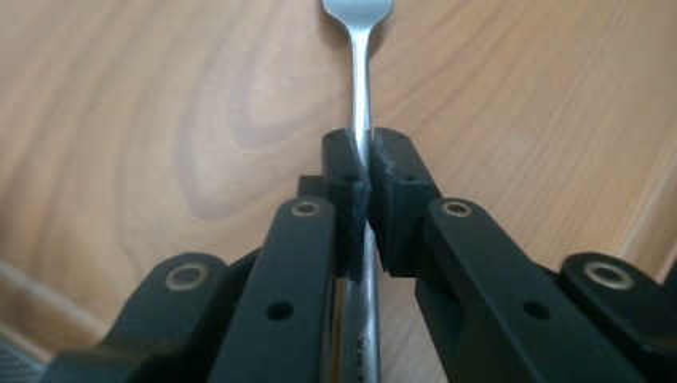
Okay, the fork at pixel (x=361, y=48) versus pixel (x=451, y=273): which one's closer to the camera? pixel (x=451, y=273)
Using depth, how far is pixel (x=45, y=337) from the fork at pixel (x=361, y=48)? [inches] about 5.1 inches
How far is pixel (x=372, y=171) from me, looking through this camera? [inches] about 3.8 inches
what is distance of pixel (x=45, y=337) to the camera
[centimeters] about 10.0 centimeters
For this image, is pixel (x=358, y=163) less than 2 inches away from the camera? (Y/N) N
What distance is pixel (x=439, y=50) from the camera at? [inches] about 4.9 inches
